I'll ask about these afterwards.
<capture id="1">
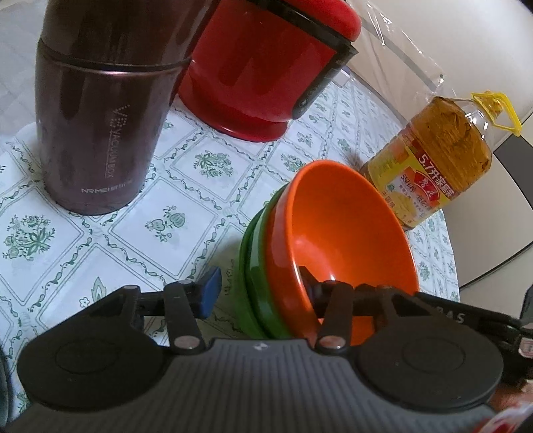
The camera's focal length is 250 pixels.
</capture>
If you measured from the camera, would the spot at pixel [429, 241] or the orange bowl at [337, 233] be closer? the orange bowl at [337, 233]
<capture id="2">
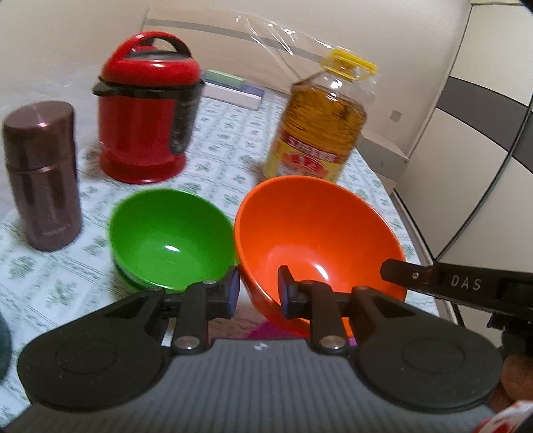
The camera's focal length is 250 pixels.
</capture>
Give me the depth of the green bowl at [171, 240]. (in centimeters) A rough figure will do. approximately 33 cm
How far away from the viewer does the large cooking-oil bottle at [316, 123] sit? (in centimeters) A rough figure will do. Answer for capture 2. approximately 43 cm
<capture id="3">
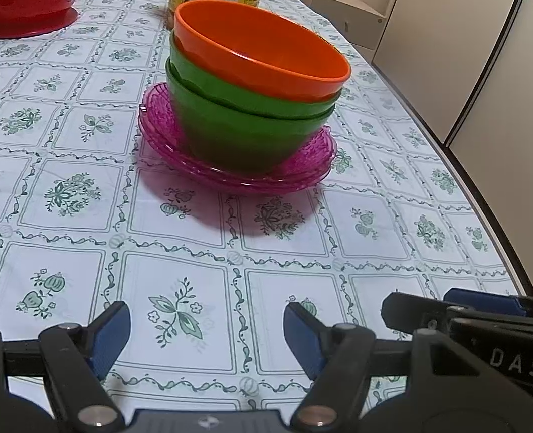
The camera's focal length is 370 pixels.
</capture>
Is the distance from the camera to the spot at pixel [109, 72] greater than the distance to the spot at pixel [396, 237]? yes
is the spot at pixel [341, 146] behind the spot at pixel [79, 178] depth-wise yes
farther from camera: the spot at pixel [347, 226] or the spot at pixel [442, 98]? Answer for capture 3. the spot at pixel [442, 98]
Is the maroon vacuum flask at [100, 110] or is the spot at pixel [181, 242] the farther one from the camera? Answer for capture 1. the spot at pixel [181, 242]
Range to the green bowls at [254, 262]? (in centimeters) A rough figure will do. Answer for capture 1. approximately 12 cm
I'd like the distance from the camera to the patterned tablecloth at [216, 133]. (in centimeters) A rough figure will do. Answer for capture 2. approximately 72 cm
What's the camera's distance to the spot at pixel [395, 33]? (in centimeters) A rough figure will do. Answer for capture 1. approximately 109 cm
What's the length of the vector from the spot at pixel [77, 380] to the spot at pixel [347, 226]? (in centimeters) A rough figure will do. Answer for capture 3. approximately 30 cm
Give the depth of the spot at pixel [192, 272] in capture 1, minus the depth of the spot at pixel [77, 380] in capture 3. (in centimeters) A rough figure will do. 14 cm
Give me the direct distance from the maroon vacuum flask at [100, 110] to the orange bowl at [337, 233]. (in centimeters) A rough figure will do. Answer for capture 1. approximately 20 cm
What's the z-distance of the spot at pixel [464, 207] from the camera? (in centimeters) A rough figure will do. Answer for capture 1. approximately 136 cm
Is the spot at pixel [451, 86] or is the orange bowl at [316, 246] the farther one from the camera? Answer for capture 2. the spot at pixel [451, 86]
